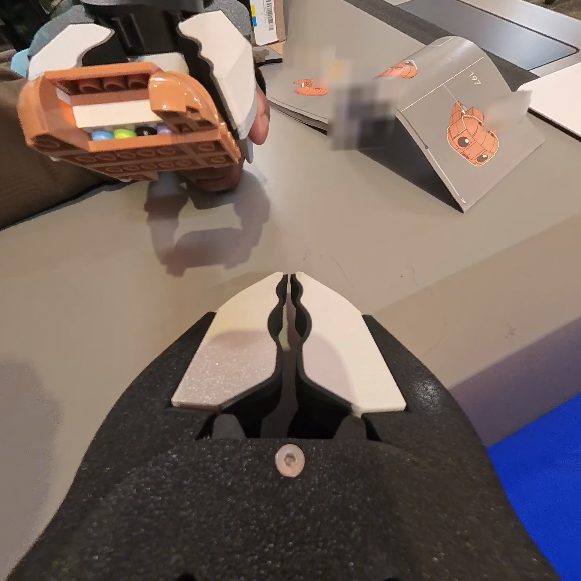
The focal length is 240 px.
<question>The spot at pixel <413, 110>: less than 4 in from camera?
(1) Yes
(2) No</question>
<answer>(2) No</answer>
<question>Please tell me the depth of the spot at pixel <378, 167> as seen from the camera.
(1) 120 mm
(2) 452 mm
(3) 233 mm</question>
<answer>(3) 233 mm</answer>
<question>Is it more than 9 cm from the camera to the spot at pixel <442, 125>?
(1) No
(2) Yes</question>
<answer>(2) Yes</answer>
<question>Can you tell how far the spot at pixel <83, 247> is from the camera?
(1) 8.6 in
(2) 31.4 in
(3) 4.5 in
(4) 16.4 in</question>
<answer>(1) 8.6 in</answer>
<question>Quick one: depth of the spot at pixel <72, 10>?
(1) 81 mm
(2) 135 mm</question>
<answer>(2) 135 mm</answer>
